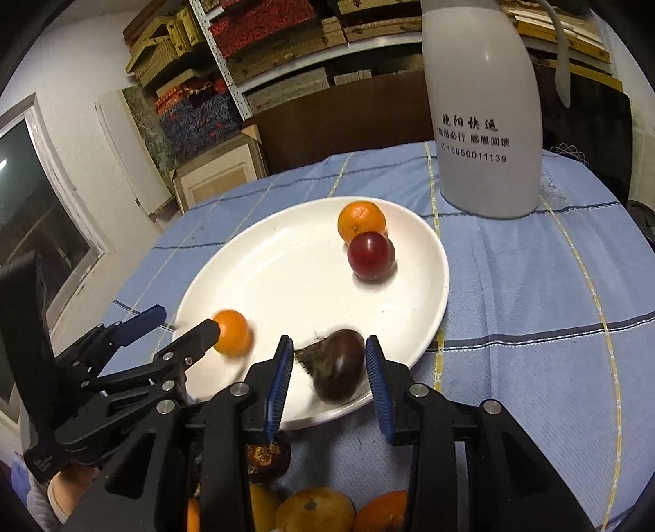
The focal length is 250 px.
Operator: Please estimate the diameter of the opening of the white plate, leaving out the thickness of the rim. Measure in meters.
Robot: 0.246
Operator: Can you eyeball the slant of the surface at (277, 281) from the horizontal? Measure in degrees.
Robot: 1
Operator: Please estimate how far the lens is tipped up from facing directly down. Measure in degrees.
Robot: 50
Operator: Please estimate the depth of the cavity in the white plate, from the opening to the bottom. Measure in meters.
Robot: 0.033
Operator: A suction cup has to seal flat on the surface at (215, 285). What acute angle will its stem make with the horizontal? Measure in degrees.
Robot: 48
